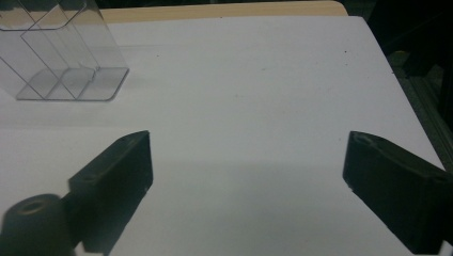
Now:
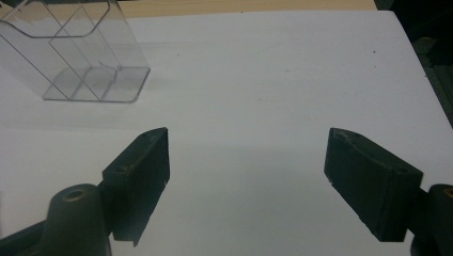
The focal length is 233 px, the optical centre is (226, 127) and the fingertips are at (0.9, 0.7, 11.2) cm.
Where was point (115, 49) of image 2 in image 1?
[95, 52]
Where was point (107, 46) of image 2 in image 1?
[87, 49]
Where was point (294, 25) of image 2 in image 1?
[271, 28]
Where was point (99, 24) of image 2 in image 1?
[76, 22]
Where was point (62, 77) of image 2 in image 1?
[39, 77]
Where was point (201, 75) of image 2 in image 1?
[179, 74]
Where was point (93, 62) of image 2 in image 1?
[72, 63]
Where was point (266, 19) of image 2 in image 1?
[244, 23]
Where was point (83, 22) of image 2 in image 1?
[58, 18]
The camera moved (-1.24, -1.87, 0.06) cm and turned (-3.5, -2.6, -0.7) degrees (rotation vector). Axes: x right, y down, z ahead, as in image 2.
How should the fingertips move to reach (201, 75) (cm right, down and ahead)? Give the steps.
Match in image 1: (179, 74)
Lens distortion: small
With the camera's turn undone = (179, 74) rotated by (3.5, 2.6, 0.7) degrees = (190, 59)
Shift in y = 59 − 75 = -16 px
Pixels from centre = 59 − 127 = -68 px
Depth = (focal length × move down − pixels from centre × move ahead) ÷ shift = (233 × (-1.87) − (-68) × 0.06) ÷ (-16) = (-435.71 − (-4.08)) ÷ (-16) = -431.63 ÷ (-16) = 27.0 cm
Right of the camera = (x − centre x) × depth ÷ focal length = (201 − 226) × 27.0 ÷ 233 = -2.9 cm
Down from the camera = (y − centre y) × depth ÷ focal length = (75 − 127) × 27.0 ÷ 233 = -6.0 cm
Offset = (right, down, depth) − fingertips = (-2.9, -6.0, 27.0) − (0.9, 0.7, 11.2) = (-3.8, -6.7, 15.8) cm
Is that point where the fingertips would close? no
